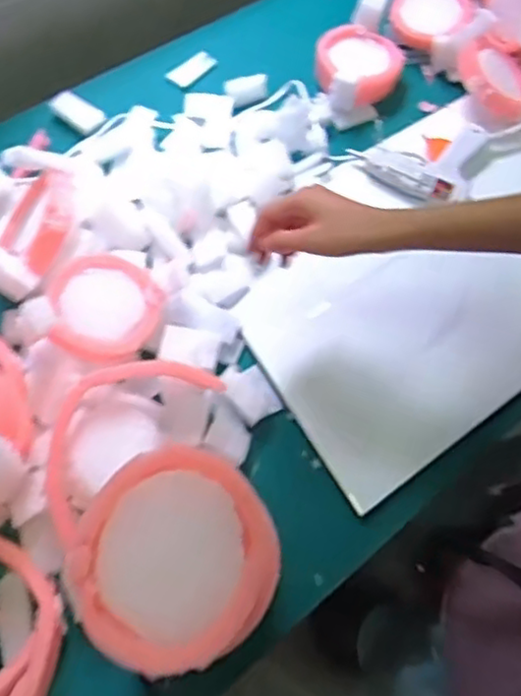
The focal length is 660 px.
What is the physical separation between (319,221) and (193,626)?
0.27 m

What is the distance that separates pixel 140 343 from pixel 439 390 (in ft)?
0.96

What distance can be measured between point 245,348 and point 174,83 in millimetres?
345

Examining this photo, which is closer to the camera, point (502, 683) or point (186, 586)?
point (186, 586)

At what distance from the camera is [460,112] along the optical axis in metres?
0.73

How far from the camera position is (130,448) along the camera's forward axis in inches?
22.88

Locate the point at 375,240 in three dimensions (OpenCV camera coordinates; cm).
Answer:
(8.7, -8.3, 49.4)

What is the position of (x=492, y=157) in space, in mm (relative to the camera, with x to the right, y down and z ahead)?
(275, -223, 737)

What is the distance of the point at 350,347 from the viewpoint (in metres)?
0.68

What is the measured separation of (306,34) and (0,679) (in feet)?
2.37

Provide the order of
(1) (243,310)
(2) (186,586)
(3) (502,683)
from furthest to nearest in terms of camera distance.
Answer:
(1) (243,310)
(3) (502,683)
(2) (186,586)

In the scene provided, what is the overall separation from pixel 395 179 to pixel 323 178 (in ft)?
0.26

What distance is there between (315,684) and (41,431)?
2.786 feet

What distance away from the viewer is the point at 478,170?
740mm

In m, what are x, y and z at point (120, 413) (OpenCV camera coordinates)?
(-0.115, 0.047, 0.588)

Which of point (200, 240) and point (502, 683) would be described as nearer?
point (502, 683)

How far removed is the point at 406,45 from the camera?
0.77m

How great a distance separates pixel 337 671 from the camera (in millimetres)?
1254

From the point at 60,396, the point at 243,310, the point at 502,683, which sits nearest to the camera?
the point at 502,683

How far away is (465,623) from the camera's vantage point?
1.794ft

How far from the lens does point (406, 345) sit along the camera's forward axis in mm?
679

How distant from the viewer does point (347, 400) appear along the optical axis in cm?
67.1

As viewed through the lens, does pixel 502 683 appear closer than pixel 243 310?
Yes
